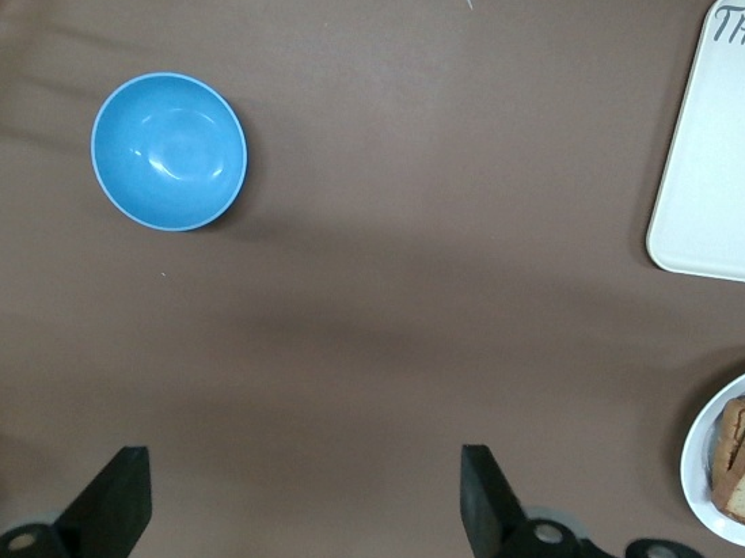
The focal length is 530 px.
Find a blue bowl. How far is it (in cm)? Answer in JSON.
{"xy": [168, 143], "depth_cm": 48.8}
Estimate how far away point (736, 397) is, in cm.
53.3
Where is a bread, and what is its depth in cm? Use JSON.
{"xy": [741, 492], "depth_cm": 52.1}
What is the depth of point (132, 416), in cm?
56.1
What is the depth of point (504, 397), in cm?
55.5
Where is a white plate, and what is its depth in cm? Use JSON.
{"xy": [711, 213], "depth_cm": 51.1}
